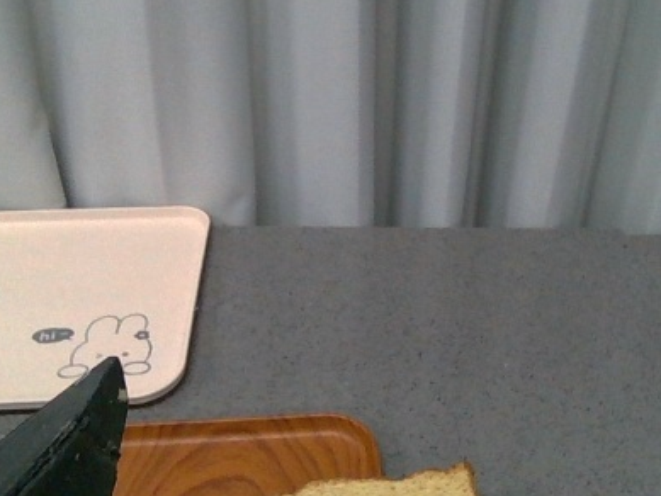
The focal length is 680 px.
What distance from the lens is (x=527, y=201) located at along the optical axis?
703 millimetres

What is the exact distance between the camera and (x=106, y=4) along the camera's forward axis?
57.3cm

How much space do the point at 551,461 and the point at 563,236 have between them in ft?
0.997

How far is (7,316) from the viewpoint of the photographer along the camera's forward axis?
57.0 centimetres

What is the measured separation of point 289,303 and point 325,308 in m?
0.032

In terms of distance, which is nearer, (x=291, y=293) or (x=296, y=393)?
(x=296, y=393)

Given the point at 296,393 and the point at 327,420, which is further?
the point at 296,393

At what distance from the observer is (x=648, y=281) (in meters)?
0.620

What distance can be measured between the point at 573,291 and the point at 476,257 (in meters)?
0.097

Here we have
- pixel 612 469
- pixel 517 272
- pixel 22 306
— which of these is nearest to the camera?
pixel 612 469

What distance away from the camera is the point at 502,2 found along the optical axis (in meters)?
0.620

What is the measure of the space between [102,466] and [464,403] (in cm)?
42.5

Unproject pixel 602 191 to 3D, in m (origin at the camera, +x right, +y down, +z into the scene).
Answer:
(0.290, -0.061, 0.717)

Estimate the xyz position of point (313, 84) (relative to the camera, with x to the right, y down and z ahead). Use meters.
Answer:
(-0.016, -0.153, 0.625)

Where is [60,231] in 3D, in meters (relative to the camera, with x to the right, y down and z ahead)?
(-0.270, -0.016, 0.676)

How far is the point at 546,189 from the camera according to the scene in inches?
27.18

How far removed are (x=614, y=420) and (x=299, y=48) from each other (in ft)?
1.313

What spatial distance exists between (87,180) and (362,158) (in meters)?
0.278

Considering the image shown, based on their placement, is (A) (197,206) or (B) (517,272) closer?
(B) (517,272)

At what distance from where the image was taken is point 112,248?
65.5cm

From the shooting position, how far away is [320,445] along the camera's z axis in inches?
17.91

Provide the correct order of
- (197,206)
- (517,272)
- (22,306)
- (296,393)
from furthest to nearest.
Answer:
(197,206)
(517,272)
(22,306)
(296,393)

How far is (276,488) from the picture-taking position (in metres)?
0.428
